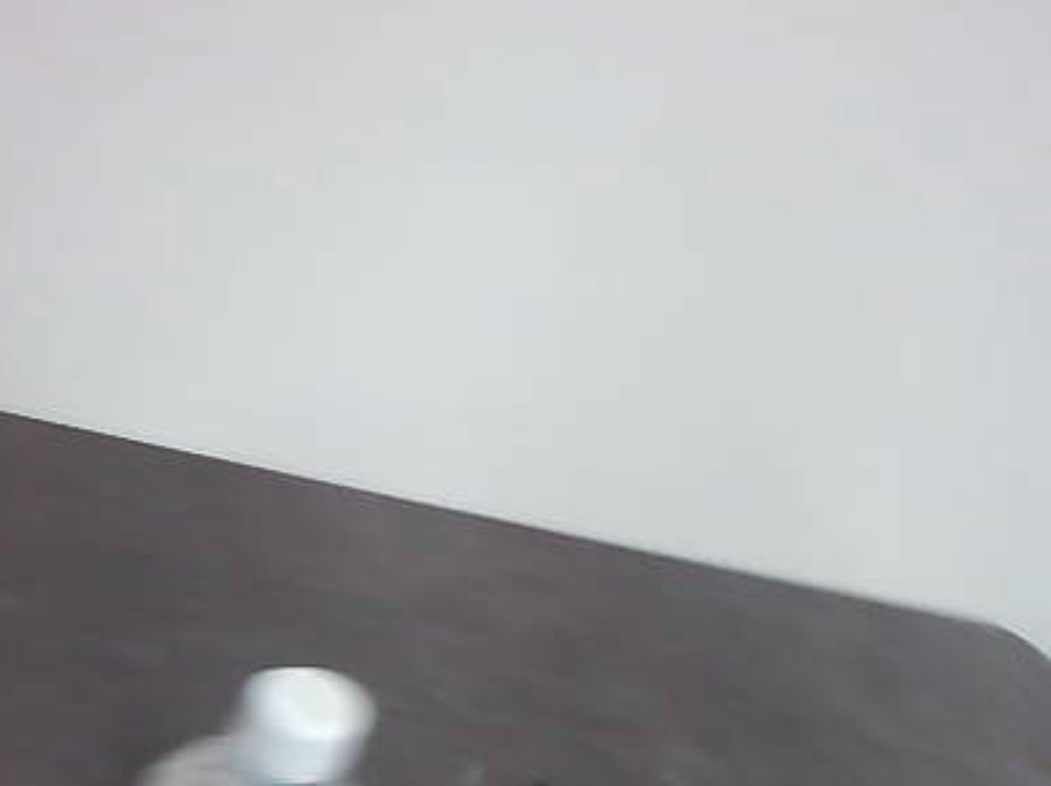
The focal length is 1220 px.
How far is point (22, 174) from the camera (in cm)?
71.5
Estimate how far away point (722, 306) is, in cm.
90.7
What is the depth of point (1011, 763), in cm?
98.6
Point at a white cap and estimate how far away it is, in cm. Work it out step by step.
Position in the image: (301, 727)
Endpoints: (302, 668), (302, 781)
Size in the image = 781 - 668 = 113 px
Physical size ≈ 3.2 cm
Distance = focal length * physical size / size in the image = 1220 * 3.2 / 113 = 34.5 cm
